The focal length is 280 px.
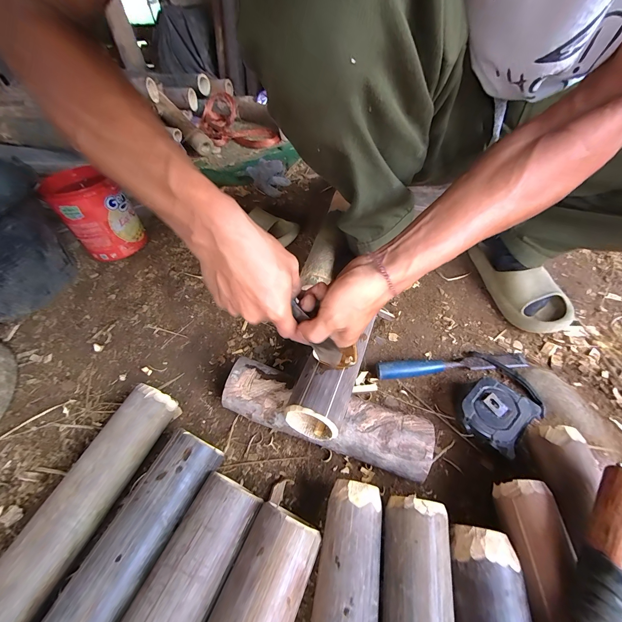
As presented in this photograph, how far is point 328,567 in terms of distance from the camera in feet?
0.854

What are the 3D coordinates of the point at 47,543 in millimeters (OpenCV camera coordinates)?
(-263, 232, 280)

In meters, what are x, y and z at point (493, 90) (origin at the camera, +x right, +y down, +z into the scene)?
(0.167, -0.202, 0.257)

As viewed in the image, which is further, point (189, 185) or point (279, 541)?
point (279, 541)

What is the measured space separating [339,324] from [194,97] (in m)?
1.310

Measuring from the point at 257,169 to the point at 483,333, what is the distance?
0.718 meters

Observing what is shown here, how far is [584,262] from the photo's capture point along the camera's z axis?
56.9 centimetres

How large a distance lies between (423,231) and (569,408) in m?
0.339

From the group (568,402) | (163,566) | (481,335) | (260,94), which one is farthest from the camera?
(260,94)

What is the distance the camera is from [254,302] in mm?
247

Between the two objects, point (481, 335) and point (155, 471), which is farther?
point (481, 335)

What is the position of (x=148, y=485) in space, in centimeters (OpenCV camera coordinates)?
(-17.3, 18.5, 29.9)

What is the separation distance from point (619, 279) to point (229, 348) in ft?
2.437

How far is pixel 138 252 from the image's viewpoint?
653 millimetres

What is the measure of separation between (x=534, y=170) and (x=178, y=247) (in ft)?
2.161

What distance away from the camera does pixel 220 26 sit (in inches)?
48.39

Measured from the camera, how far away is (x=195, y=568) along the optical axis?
25.5 cm

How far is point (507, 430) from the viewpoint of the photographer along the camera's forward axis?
345mm

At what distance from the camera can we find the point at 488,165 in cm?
25.5

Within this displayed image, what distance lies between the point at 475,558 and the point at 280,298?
29.1 cm

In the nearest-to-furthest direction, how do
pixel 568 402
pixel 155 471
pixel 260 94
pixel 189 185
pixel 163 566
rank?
pixel 189 185, pixel 163 566, pixel 155 471, pixel 568 402, pixel 260 94

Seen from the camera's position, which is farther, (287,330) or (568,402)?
(568,402)

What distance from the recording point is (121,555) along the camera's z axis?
0.263 metres
